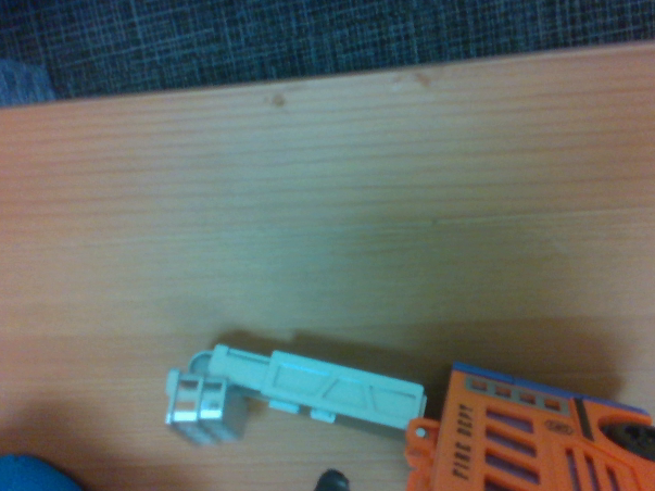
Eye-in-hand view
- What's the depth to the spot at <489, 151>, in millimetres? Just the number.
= 150
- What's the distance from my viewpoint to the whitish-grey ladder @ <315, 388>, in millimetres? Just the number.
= 155
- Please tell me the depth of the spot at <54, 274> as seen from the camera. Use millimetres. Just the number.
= 177
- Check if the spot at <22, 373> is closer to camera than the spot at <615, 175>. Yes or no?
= No.
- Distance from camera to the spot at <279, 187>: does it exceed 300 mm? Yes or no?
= No.
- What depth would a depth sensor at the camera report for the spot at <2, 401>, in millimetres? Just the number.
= 190
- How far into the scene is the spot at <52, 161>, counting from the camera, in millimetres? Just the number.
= 168
